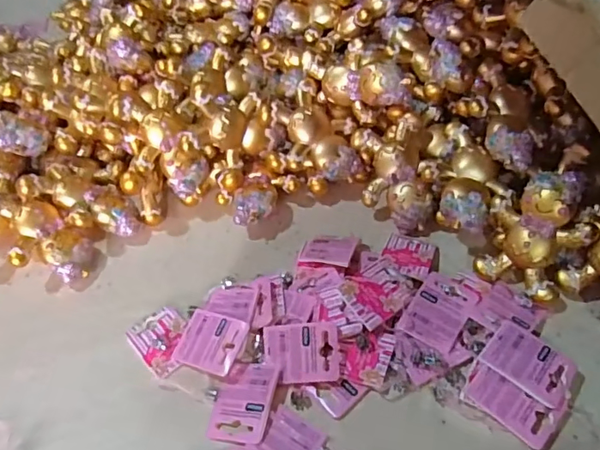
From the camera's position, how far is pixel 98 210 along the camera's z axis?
1.772ft

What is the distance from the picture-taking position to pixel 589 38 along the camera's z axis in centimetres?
28.2

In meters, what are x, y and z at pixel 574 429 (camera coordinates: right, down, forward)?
(0.201, 0.150, 0.365)

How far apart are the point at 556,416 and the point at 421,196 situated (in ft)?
0.750

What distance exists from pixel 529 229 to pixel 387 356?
0.540ft

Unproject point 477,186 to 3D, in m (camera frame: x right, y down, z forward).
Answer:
(0.172, -0.037, 0.487)

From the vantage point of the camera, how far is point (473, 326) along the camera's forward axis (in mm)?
421

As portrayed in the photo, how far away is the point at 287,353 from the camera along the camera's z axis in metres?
0.416

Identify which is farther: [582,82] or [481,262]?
[481,262]

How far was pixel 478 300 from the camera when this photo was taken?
0.436 m

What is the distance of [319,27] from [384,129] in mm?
177

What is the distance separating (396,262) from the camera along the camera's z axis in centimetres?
46.7

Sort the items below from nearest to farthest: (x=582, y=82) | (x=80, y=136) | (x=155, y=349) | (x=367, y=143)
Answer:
(x=582, y=82) → (x=155, y=349) → (x=367, y=143) → (x=80, y=136)

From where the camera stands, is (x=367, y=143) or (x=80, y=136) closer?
(x=367, y=143)

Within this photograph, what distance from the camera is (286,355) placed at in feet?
1.364

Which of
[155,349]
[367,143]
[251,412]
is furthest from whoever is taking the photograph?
[367,143]

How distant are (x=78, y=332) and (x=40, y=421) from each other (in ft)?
0.267

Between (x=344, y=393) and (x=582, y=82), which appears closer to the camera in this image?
(x=582, y=82)

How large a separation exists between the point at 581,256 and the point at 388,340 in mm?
190

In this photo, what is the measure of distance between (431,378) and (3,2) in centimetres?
116.7

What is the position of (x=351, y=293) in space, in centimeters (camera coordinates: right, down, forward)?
(4.4, 5.7, 42.9)

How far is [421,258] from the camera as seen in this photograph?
1.560 ft

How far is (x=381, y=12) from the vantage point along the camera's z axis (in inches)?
22.55
